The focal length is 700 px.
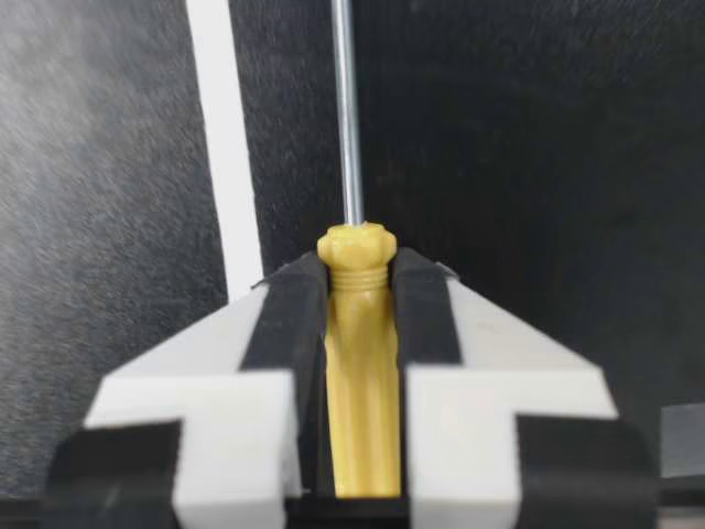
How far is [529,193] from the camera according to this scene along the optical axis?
0.164m

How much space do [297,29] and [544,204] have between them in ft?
0.228

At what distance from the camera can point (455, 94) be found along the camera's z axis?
0.160 metres

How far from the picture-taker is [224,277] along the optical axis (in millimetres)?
169

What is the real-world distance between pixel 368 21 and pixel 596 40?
0.168 ft

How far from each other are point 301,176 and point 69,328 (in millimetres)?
69

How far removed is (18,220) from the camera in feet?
0.551

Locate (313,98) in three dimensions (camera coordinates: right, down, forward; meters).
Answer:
(-0.008, -0.040, 0.160)

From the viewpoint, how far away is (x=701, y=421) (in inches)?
6.89

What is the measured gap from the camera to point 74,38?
0.520 ft

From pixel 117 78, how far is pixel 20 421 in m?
0.090

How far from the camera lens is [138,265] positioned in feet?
0.556

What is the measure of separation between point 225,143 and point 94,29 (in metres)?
0.039

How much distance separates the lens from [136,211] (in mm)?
167

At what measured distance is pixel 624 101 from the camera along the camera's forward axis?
15.9 centimetres

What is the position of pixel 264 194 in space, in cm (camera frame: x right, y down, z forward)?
(-2.0, -1.9, 16.5)

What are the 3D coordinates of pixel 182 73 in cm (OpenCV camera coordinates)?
(-3.8, -4.6, 16.0)

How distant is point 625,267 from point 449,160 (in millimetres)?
49
